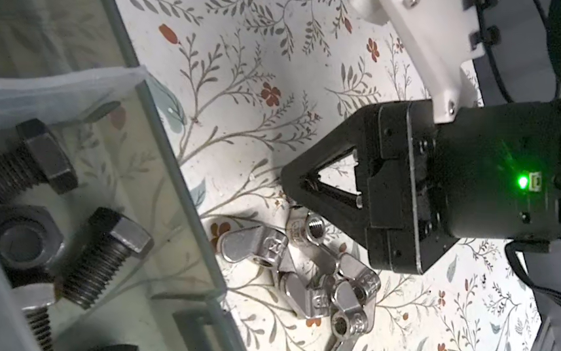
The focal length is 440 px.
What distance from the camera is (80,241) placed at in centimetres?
19.2

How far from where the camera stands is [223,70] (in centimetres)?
26.1

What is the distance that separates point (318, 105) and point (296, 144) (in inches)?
1.44

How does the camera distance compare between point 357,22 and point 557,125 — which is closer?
point 557,125

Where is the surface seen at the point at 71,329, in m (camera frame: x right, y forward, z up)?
(-0.078, 0.184, -0.056)

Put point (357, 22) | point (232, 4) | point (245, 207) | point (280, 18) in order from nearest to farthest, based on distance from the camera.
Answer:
point (245, 207) → point (232, 4) → point (280, 18) → point (357, 22)

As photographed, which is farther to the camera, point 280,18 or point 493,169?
point 280,18

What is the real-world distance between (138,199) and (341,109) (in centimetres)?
17.2

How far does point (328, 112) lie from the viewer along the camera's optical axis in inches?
12.38

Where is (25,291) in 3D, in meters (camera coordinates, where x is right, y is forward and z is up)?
(-0.079, 0.156, -0.036)

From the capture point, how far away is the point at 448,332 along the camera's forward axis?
0.369 m

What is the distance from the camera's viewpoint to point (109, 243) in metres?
0.181

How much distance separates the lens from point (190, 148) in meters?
0.238

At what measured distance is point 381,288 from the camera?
1.039 ft

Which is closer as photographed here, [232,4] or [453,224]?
[453,224]

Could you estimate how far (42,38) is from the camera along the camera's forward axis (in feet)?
0.666

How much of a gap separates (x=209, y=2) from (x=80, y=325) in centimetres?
16.6

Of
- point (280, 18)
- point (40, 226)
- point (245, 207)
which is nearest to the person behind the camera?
point (40, 226)

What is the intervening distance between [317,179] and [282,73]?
75 millimetres

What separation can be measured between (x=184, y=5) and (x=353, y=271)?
0.555 feet

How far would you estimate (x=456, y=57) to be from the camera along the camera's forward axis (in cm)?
19.4

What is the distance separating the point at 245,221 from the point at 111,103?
0.303 feet

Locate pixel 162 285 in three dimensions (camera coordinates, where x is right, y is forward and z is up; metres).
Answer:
(-0.049, 0.202, -0.046)
